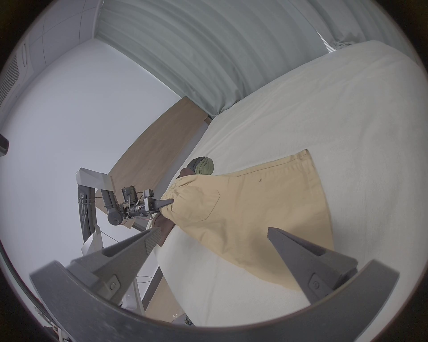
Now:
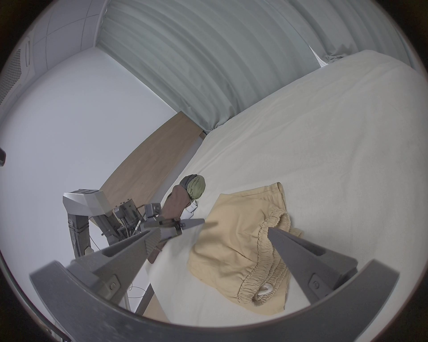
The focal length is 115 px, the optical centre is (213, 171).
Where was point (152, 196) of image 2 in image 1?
[159, 180]
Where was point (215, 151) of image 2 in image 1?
[222, 134]
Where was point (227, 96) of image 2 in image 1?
[233, 79]
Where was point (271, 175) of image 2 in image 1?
[282, 152]
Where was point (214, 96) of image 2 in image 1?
[219, 79]
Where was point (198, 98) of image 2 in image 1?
[203, 82]
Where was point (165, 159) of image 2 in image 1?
[171, 144]
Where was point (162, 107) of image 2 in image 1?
[166, 92]
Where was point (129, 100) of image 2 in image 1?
[132, 87]
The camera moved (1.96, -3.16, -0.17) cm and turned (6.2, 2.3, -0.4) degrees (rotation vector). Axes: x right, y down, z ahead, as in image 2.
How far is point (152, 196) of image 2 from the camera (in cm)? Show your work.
Match in image 1: (159, 180)
Lens distortion: too large to triangulate
Depth by eye ~ 92.6 cm
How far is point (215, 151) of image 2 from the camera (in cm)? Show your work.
Match in image 1: (222, 134)
Lens distortion: small
With the camera's turn undone = (222, 134) rotated by (-6.2, -2.3, 0.4) degrees = (217, 147)
Parallax in y = 147 - 151 = -4 px, too small to triangulate
Depth by eye ~ 79.3 cm
